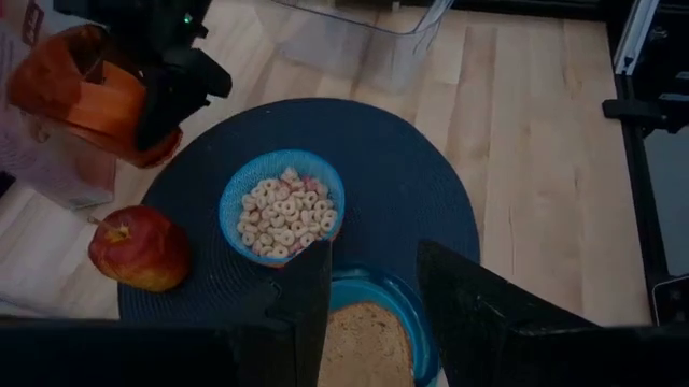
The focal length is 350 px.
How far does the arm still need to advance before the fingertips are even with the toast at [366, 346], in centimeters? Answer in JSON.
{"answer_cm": 15}

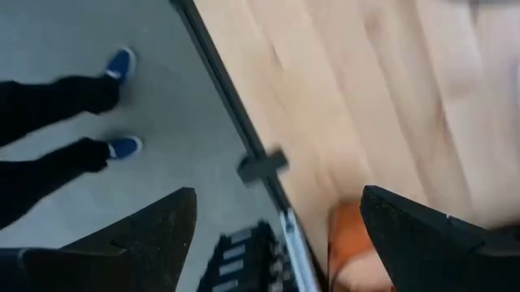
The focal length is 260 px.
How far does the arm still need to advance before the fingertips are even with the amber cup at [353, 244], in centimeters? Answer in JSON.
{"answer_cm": 10}

